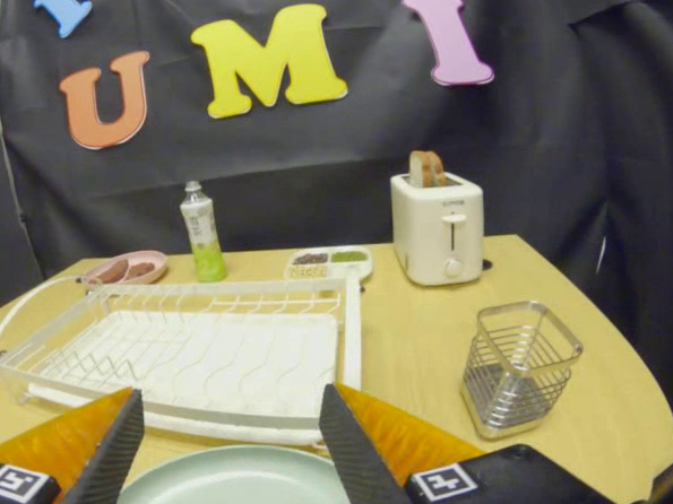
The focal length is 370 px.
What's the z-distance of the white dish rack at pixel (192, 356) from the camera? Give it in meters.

0.416 m.

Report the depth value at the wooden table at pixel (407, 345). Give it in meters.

0.443 m.

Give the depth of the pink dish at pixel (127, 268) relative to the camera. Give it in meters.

0.756 m.

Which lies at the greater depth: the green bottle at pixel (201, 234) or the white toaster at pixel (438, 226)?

The green bottle.

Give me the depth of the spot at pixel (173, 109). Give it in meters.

0.766 m.

